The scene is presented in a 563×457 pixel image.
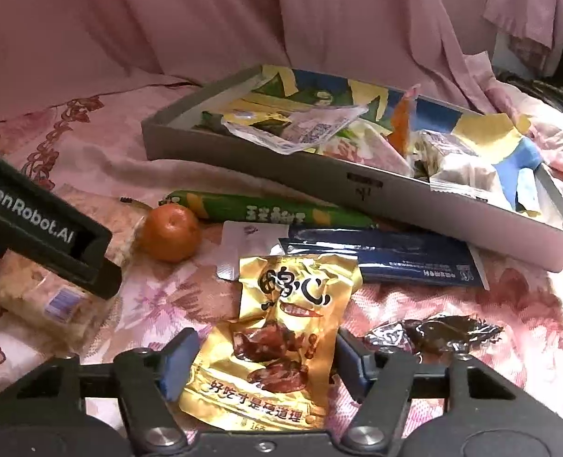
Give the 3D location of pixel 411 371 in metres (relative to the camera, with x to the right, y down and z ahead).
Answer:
(0.035, 0.038, 0.082)

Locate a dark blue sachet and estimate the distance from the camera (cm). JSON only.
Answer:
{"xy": [391, 258], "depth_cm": 20.3}

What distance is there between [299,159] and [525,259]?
17.8cm

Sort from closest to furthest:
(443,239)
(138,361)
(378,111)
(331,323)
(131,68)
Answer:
1. (138,361)
2. (331,323)
3. (443,239)
4. (378,111)
5. (131,68)

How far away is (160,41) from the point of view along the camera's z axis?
0.44 m

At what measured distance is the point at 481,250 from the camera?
0.22 m

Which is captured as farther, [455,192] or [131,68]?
[131,68]

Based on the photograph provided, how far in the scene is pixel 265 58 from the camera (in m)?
0.53

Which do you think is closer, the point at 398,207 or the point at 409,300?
the point at 409,300

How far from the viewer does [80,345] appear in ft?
0.47

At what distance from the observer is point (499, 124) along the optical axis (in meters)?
0.36

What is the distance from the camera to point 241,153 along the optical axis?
242mm

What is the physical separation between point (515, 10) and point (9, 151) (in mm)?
969

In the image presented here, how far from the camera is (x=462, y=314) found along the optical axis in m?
0.19

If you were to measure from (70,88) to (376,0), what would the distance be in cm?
50.3

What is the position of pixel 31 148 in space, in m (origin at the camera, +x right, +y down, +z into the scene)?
(-0.256, -0.089, 0.284)

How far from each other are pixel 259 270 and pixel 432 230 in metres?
0.13

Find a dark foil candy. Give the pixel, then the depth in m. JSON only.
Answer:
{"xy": [433, 332], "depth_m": 0.171}

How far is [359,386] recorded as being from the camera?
0.303 ft

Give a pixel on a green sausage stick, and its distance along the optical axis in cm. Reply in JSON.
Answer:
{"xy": [261, 212], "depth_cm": 21.9}
